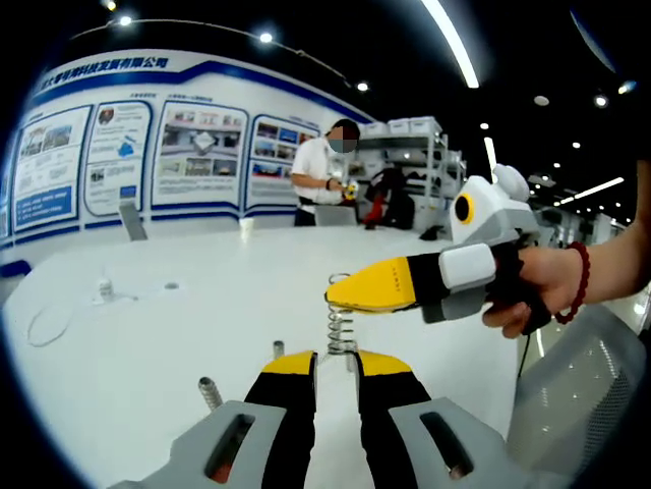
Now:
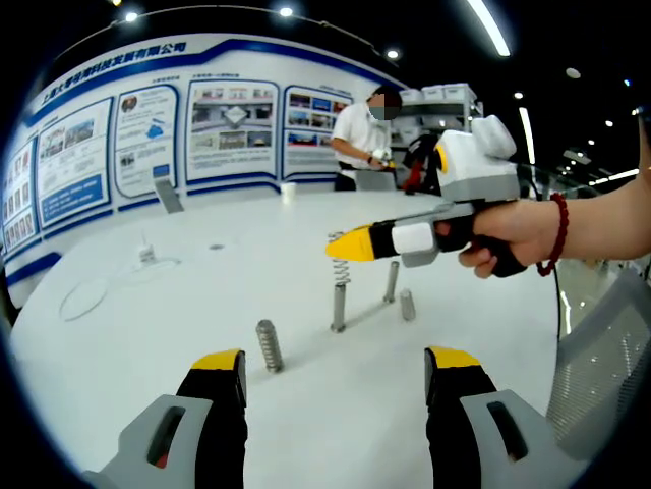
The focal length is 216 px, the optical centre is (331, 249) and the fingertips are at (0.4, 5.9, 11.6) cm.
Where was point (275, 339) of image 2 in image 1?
[216, 394]
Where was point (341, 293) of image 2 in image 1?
[280, 350]
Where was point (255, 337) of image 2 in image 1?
[199, 392]
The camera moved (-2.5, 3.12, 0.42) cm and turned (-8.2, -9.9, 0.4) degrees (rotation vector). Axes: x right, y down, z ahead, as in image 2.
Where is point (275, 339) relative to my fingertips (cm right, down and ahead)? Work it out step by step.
Same point in image 1: (216, 394)
Lens distortion: too large to triangulate
Estimated depth: about 16.1 cm
Right of the camera: about -4.6 cm
Down from the camera: about 7.3 cm
Offset = (right, down, depth) - fingertips = (-4.6, 7.3, 16.1) - (0.4, 5.9, 11.6) = (-5.0, 1.4, 4.5) cm
Between the fingers? no
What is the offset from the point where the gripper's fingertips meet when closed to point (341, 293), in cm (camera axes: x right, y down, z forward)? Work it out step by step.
Same point in image 1: (280, 350)
Lens distortion: too large to triangulate
Estimated depth: about 20.9 cm
Right of the camera = (x - centre x) * depth / focal length = (341 - 331) * 20.9 / 216 = 1.0 cm
Down from the camera = (y - centre y) * depth / focal length = (293 - 249) * 20.9 / 216 = 4.3 cm
Offset = (right, down, depth) - fingertips = (1.0, 4.3, 20.9) - (0.4, 5.9, 11.6) = (0.6, -1.6, 9.3) cm
Between the fingers? no
